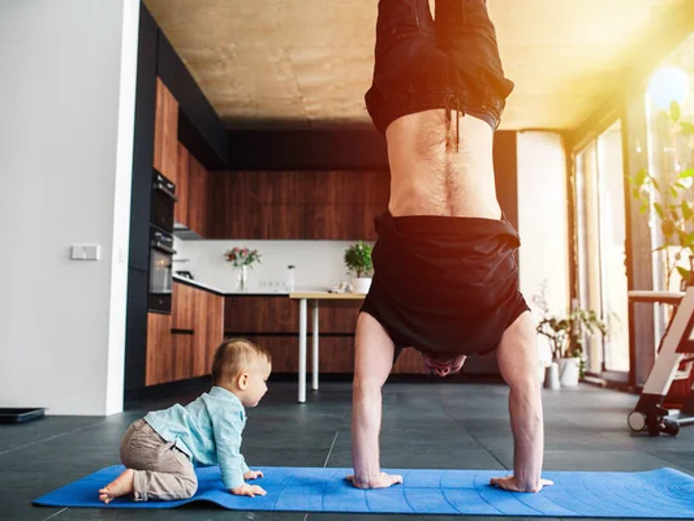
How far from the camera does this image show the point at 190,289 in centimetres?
614

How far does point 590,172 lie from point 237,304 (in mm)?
4316

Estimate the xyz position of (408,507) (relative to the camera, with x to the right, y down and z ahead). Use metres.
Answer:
(0.15, 0.62, 1.68)

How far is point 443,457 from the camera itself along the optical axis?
8.45ft

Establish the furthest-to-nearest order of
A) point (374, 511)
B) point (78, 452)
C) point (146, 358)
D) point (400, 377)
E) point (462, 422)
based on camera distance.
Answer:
point (400, 377)
point (146, 358)
point (462, 422)
point (78, 452)
point (374, 511)

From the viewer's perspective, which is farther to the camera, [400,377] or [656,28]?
[400,377]

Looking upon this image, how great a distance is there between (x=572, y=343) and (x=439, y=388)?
1.59 m

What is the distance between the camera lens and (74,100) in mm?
4117

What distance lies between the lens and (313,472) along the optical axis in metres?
2.17

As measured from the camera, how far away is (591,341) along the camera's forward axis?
24.3 feet

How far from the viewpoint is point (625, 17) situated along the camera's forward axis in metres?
5.12

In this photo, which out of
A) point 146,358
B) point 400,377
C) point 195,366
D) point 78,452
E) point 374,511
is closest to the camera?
point 374,511

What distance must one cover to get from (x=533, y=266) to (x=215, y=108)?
4.08 metres

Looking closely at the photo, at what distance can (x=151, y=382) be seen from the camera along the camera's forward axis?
4.90 meters

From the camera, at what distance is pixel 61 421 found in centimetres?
358

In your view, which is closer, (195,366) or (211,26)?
(211,26)

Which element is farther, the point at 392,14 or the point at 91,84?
the point at 91,84

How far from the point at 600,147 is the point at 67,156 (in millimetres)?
5560

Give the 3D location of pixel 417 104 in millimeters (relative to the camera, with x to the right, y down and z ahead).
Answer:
(187, -413, 1767)

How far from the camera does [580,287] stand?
7.54m

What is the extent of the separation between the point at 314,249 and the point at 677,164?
439 centimetres

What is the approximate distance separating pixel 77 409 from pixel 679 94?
15.1 ft

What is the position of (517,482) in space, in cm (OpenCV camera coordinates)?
(48, 62, 186)
